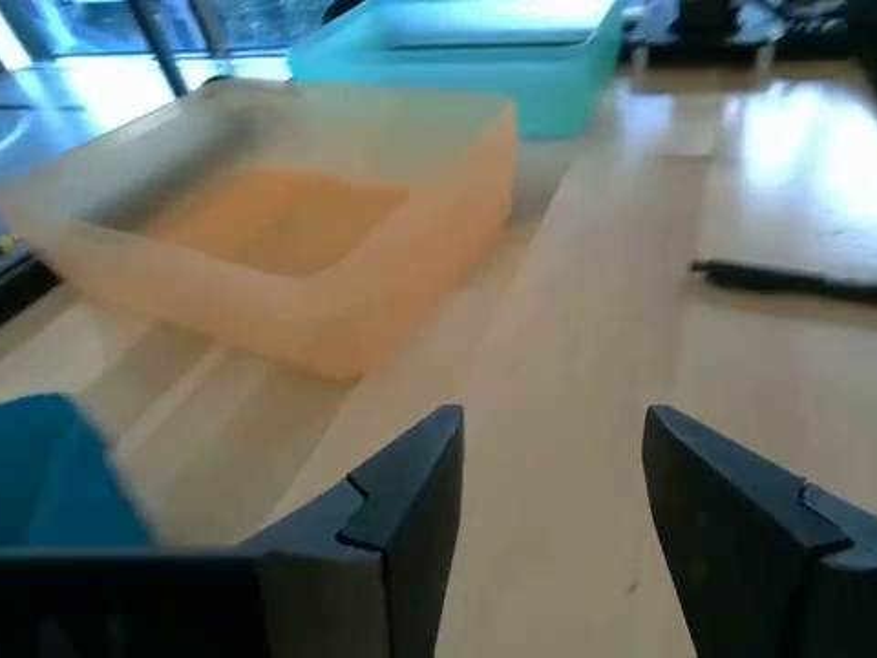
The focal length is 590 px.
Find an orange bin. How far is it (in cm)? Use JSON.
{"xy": [274, 218], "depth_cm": 41.1}
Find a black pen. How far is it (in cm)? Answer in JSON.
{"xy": [726, 273], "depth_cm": 30.3}
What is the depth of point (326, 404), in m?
0.275
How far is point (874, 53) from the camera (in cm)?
21.6
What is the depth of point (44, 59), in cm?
410.2
